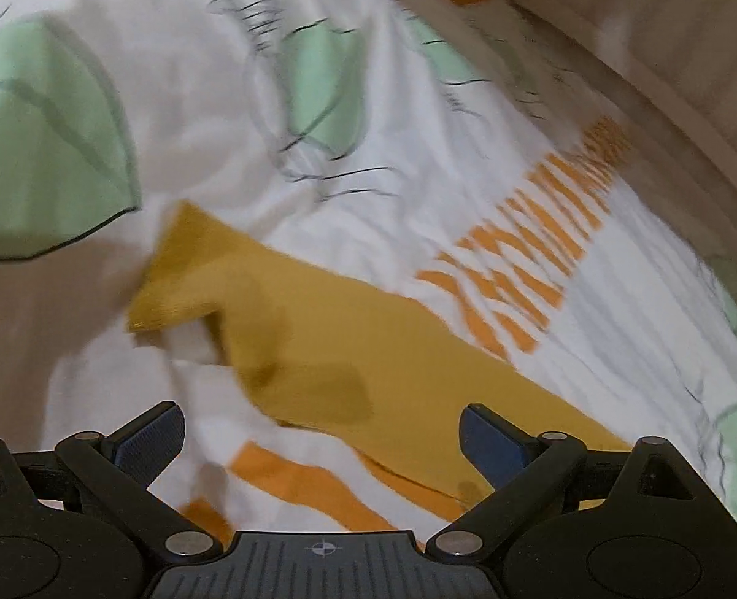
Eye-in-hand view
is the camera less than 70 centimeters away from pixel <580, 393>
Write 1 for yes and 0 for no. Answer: 1
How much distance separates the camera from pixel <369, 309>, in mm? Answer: 234
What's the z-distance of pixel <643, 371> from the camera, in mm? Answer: 352
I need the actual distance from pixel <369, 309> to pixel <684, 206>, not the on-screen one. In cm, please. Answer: 86.7
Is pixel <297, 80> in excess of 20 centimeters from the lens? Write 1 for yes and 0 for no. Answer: 1
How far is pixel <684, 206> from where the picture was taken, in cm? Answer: 76.7
